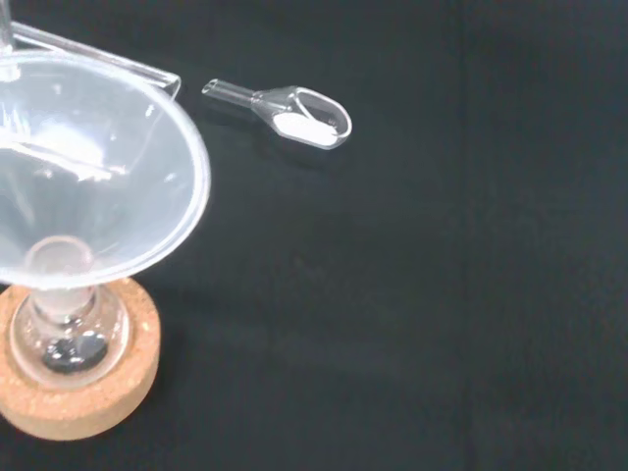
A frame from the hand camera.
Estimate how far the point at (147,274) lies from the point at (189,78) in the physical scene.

16.5 cm

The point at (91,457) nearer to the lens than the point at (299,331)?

yes

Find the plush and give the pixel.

not found

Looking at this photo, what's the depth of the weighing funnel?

42.5 cm

